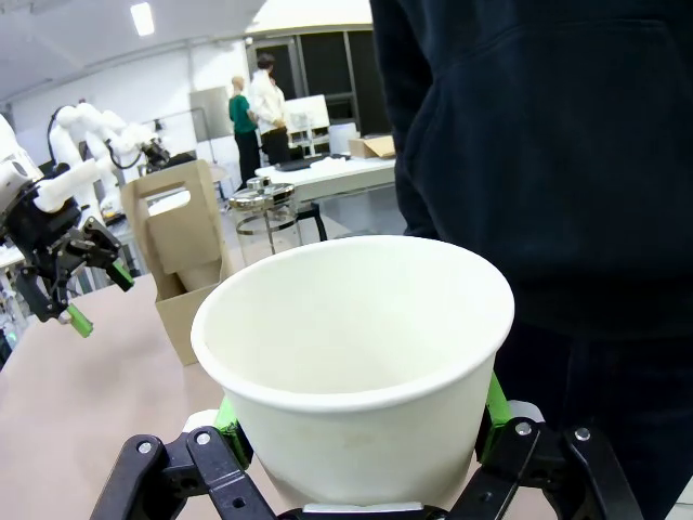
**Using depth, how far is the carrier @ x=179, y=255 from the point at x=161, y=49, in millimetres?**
6205

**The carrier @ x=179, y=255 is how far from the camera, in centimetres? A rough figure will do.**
49

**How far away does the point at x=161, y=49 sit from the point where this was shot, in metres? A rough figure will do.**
4.98

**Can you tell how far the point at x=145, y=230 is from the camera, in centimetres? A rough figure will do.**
45

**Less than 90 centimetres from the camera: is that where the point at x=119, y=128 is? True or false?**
false

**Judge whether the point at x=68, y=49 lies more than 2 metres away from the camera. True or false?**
true

